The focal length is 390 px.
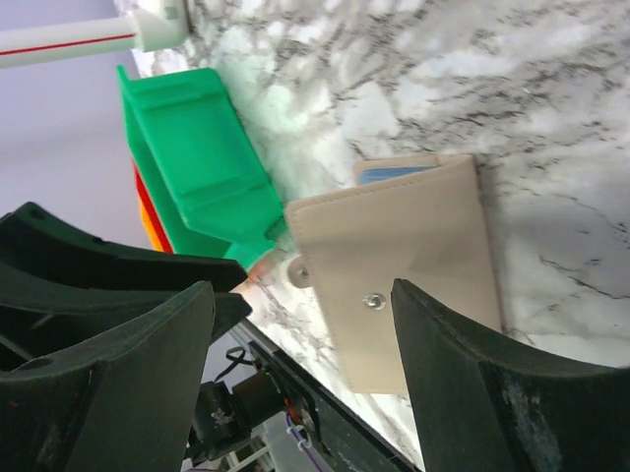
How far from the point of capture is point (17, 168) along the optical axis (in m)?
0.591

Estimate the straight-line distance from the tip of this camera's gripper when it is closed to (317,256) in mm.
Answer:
29

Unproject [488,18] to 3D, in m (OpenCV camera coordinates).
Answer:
(0.057, -0.073, 0.126)

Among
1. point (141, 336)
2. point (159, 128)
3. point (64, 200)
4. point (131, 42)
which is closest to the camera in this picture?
point (141, 336)

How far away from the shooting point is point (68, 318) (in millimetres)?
166

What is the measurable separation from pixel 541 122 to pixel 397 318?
0.081 m

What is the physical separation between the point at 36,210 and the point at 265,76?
163 mm

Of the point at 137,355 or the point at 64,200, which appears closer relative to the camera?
the point at 137,355

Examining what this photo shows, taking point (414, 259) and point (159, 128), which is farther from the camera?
point (159, 128)

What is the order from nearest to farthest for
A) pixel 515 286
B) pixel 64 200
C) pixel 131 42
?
pixel 515 286 → pixel 131 42 → pixel 64 200

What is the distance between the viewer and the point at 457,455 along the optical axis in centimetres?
8.3

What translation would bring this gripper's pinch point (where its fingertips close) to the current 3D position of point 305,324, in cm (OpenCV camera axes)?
(-0.6, 6.6, 23.5)

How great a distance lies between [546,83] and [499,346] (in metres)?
0.087

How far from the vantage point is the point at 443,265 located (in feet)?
0.516

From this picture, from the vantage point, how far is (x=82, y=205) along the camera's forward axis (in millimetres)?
642

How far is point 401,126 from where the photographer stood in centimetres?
17.8

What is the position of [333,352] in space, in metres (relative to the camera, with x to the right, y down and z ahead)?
(0.014, 0.104, 0.351)

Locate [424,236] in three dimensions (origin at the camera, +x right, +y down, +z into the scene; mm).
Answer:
(43, -1, 154)

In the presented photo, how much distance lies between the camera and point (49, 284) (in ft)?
0.546

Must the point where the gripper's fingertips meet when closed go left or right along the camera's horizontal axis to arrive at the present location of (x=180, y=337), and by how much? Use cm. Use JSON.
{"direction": "left", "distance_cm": 3.4}

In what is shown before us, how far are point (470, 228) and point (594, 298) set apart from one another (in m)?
0.047

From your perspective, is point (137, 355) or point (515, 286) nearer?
point (137, 355)

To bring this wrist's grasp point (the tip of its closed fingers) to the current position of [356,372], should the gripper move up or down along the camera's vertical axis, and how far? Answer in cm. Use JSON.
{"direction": "down", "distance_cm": 4.7}

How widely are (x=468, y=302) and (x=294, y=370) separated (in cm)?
38.0

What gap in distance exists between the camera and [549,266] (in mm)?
140

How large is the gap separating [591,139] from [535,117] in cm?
1.8

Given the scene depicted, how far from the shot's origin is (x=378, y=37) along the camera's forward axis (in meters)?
0.170
